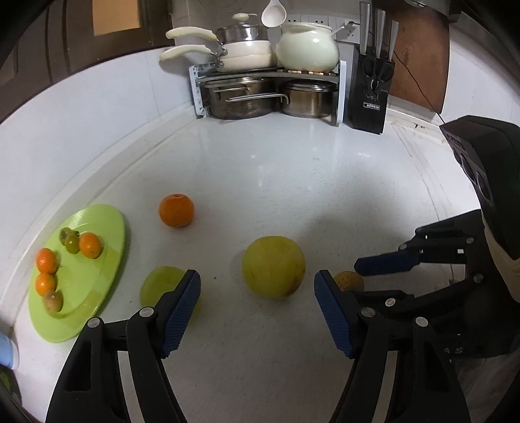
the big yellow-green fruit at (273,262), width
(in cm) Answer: The width of the big yellow-green fruit at (273,262) is 4.7 centimeters.
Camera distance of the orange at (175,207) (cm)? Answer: The estimated depth of the orange at (175,207) from the camera is 20.6 centimeters.
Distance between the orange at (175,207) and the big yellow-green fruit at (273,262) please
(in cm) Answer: Going straight from the orange at (175,207) to the big yellow-green fruit at (273,262) covers 12.9 centimeters.
